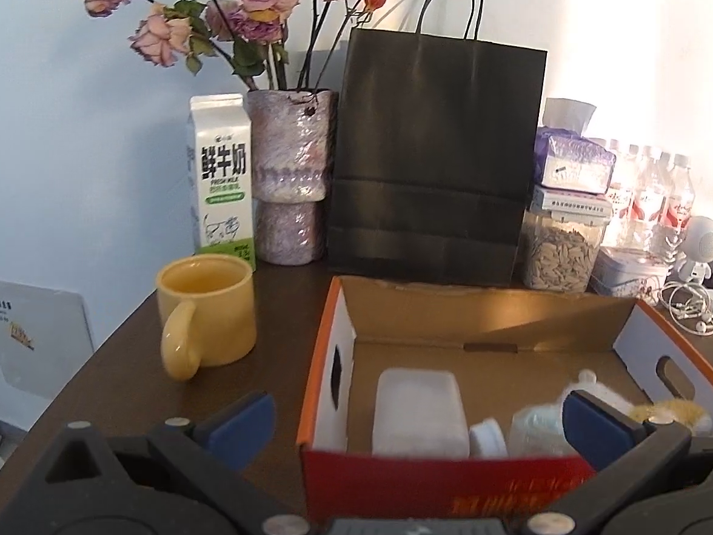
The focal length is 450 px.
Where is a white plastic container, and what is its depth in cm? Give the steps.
Pixel: (418, 412)
Edges: (374, 411), (465, 415)
Span in pixels = sqrt((465 - 374)^2 + (415 - 411)^2) = 91 px
Actual span ≈ 6.4 cm
Distance from the camera = focal length * actual span / span in pixels = 450 * 6.4 / 91 = 31.6 cm
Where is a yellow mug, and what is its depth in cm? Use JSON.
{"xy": [208, 315], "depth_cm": 36.2}
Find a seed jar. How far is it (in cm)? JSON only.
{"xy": [565, 255], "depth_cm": 60.7}
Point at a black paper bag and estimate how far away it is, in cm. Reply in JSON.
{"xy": [435, 158], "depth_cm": 56.6}
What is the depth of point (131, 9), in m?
0.542
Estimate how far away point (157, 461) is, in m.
0.076
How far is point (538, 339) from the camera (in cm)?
47.4
